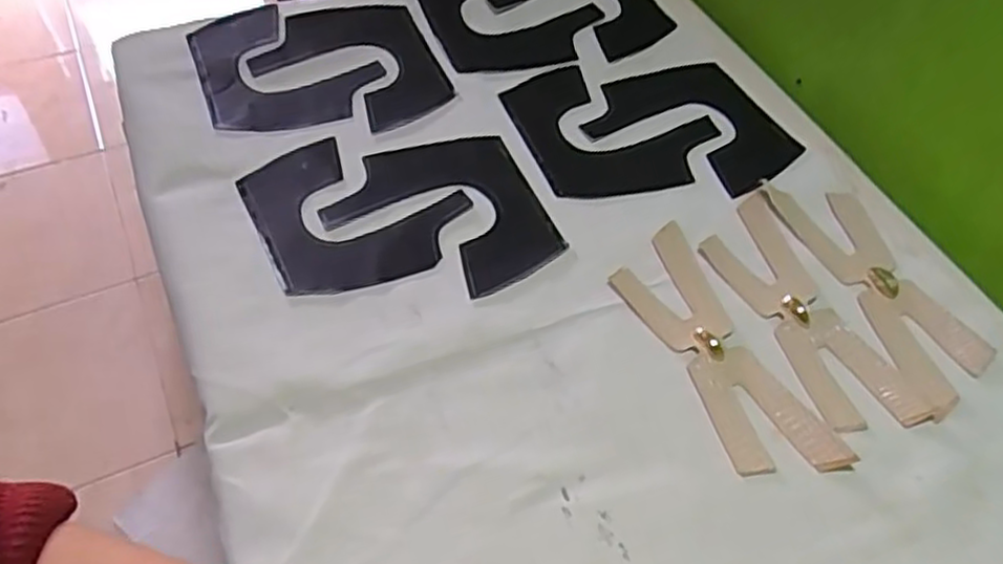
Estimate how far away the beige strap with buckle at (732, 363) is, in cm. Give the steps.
Opposite edges: (656, 233), (839, 469)
True span ≈ 23.2 cm
Apparent span = √((839 - 656)² + (469 - 233)²) = 299 px
Focal length ≈ 760 px
Distance = focal length × true span / apparent span = 760 × 23.2 / 299 = 59.0 cm
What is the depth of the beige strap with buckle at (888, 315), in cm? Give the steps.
Opposite edges: (768, 185), (950, 411)
True span ≈ 24.2 cm
Apparent span = √((950 - 768)² + (411 - 185)²) = 290 px
Distance = focal length × true span / apparent span = 760 × 24.2 / 290 = 63.4 cm
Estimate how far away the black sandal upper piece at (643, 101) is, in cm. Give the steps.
Opposite edges: (526, 143), (800, 143)
True span ≈ 26.8 cm
Apparent span = 800 - 526 = 274 px
Distance = focal length × true span / apparent span = 760 × 26.8 / 274 = 74.3 cm
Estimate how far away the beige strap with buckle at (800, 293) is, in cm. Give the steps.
Opposite edges: (738, 206), (915, 424)
True span ≈ 22.8 cm
Apparent span = √((915 - 738)² + (424 - 206)²) = 281 px
Distance = focal length × true span / apparent span = 760 × 22.8 / 281 = 61.7 cm
